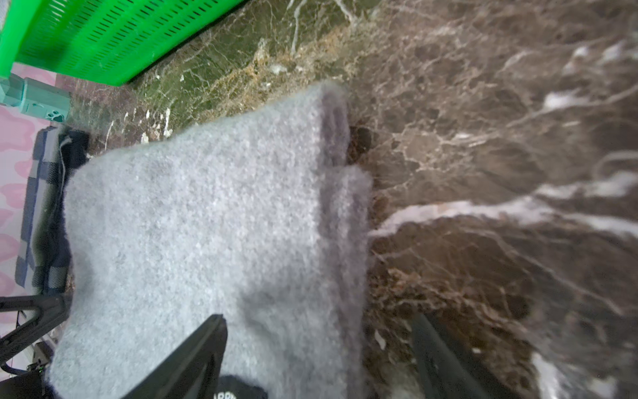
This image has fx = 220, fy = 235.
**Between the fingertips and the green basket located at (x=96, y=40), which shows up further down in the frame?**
the fingertips

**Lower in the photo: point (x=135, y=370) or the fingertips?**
point (x=135, y=370)

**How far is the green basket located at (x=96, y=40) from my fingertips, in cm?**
29.3

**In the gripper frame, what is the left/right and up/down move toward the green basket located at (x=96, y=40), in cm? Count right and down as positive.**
-20.1, -11.8

